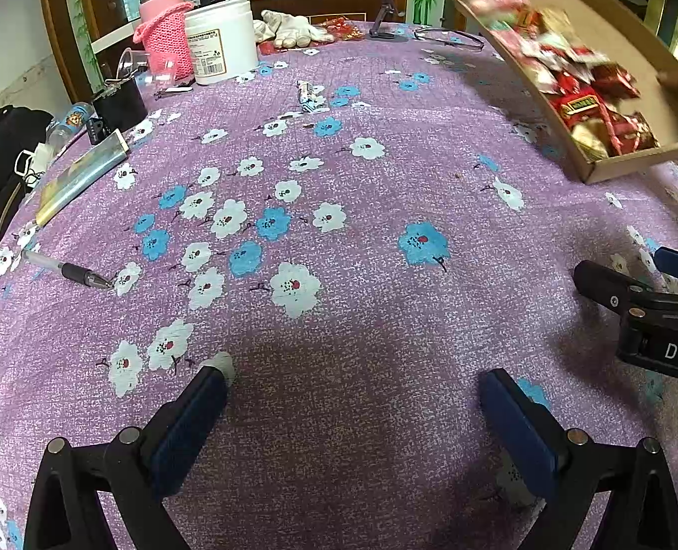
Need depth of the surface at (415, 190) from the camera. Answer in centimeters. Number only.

16.8

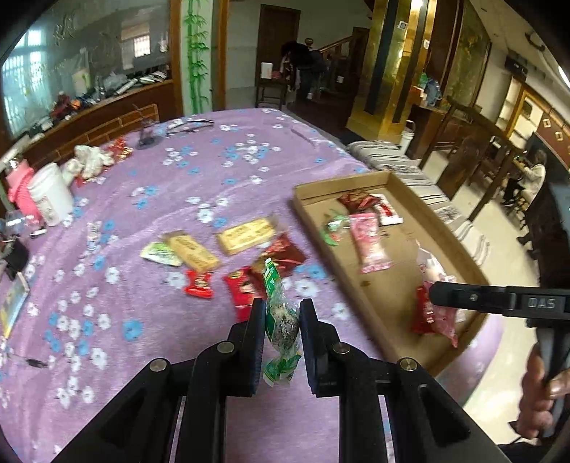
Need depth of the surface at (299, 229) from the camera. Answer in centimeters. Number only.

31.5

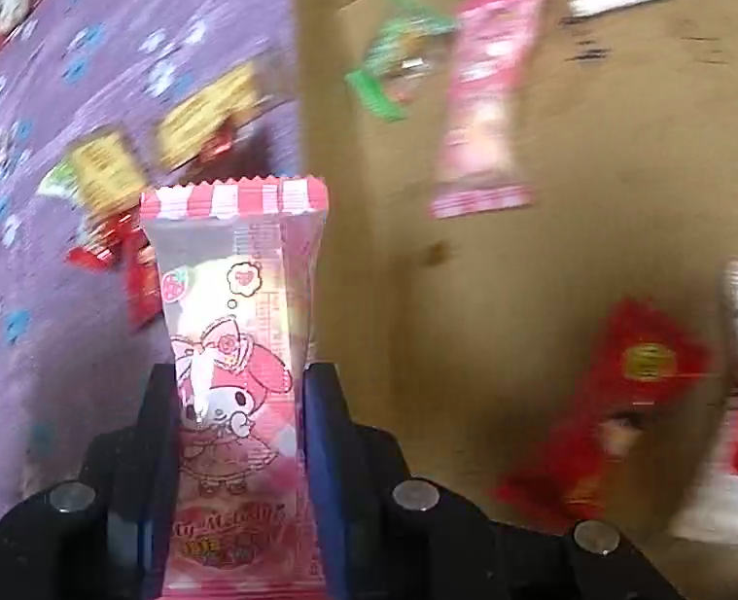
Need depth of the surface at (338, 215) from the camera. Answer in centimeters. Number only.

22.3

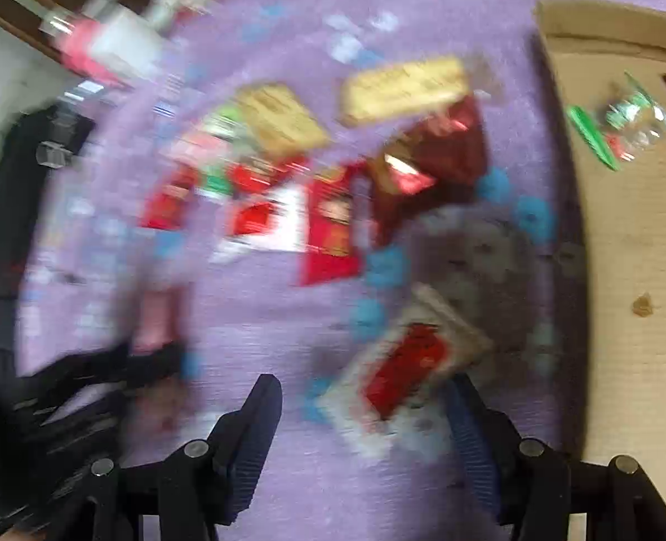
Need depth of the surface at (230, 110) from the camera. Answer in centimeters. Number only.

20.6

